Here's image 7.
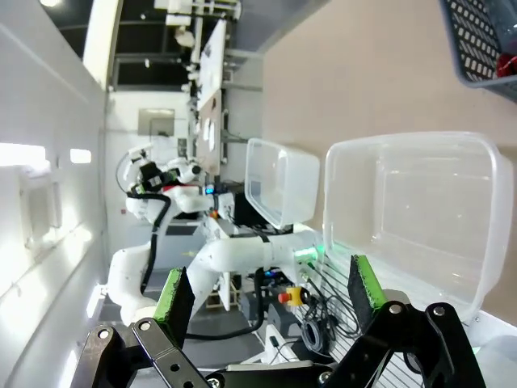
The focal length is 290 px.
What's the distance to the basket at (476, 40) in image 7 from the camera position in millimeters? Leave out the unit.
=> 253
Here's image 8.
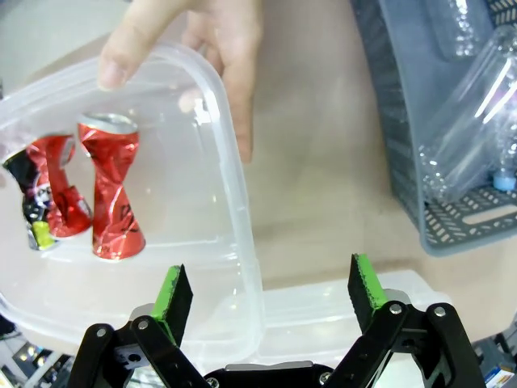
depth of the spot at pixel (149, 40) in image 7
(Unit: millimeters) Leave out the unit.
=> 4625
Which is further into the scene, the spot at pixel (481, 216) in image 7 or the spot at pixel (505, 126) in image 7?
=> spot at pixel (481, 216) in image 7
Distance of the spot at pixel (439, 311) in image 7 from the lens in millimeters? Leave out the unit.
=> 89
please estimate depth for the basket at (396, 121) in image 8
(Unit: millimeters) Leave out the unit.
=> 246
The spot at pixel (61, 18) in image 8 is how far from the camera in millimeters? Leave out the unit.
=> 314
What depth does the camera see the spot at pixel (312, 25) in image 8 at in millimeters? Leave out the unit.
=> 292
